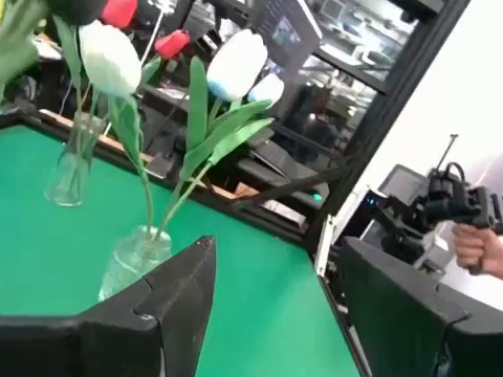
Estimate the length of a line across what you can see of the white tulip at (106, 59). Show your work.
Actual size ≈ 3.4 cm
Endpoints: (85, 66), (135, 51)
Size in the image = √((135 − 85)² + (66 − 51)²) = 52 px
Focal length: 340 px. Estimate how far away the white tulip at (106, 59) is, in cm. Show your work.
Depth = focal length × actual size / size in the image = 340 × 3.4 / 52 = 22.2 cm
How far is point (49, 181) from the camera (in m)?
0.539
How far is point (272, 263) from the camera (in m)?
0.680
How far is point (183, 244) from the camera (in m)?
0.580
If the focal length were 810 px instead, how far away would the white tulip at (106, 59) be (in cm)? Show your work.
Depth = focal length × actual size / size in the image = 810 × 3.4 / 52 = 53.0 cm
